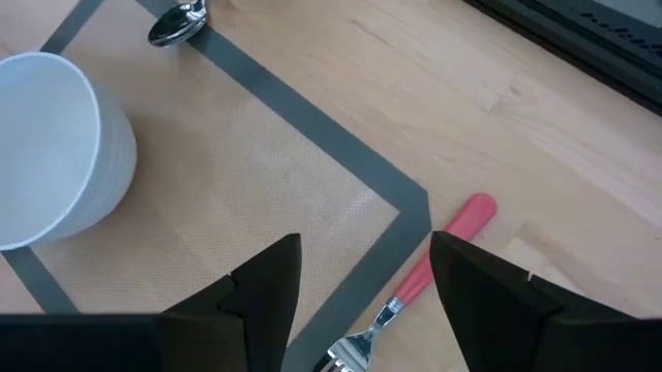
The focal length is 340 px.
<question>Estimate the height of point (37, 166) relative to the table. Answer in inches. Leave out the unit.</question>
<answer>0.8</answer>
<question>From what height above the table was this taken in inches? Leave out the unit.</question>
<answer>10.1</answer>
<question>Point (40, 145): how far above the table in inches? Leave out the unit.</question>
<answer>0.9</answer>
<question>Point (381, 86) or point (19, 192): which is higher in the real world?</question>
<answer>point (19, 192)</answer>
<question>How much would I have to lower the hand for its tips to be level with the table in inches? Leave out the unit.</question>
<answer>5.7</answer>
